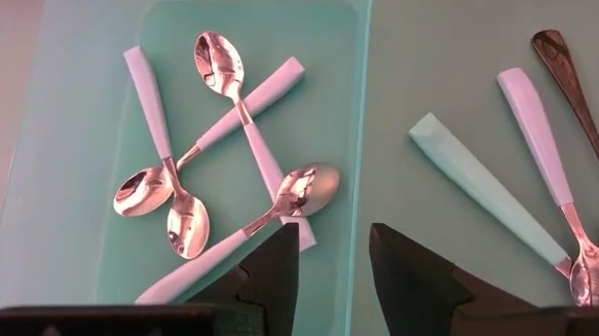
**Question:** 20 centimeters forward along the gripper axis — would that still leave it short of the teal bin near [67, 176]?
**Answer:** No

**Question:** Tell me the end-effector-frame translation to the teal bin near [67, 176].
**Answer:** 18.7 centimeters left, then 2.6 centimeters down, then 13.3 centimeters forward

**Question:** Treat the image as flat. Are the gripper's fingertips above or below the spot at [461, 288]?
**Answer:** Above

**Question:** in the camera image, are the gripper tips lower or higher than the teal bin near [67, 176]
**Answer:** Lower

